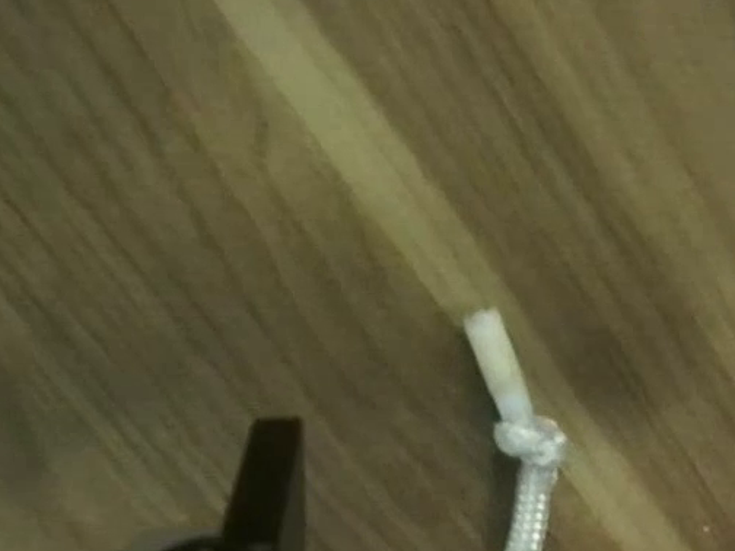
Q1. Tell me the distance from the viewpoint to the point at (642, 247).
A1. 0.189 metres from the camera.

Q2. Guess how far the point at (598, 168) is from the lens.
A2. It's 0.185 metres away.

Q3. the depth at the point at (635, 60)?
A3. Somewhere near 0.179 metres.

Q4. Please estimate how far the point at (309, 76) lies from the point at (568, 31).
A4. Approximately 0.044 metres.

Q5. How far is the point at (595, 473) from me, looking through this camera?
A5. About 0.204 metres from the camera.

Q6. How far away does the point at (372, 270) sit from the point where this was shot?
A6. That's 0.194 metres.

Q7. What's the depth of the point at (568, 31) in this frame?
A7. It's 0.179 metres away.

